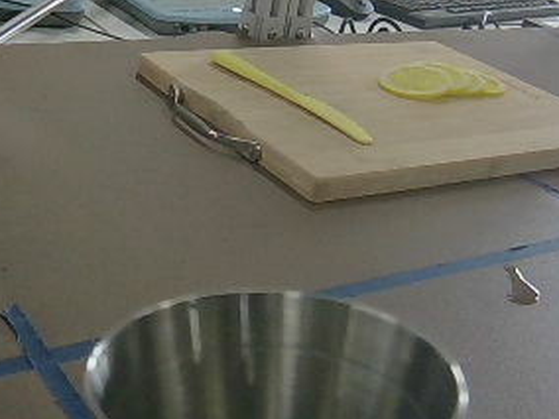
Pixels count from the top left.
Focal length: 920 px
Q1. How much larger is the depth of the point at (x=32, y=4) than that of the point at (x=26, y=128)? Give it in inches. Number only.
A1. 20.4

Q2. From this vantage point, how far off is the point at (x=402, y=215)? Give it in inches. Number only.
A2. 22.5

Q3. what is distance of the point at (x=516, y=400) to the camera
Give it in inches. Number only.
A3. 16.5

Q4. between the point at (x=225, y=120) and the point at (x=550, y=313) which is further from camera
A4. point at (x=225, y=120)

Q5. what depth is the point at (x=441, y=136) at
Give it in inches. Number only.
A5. 25.9

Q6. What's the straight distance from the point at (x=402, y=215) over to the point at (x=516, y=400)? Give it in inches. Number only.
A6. 6.9

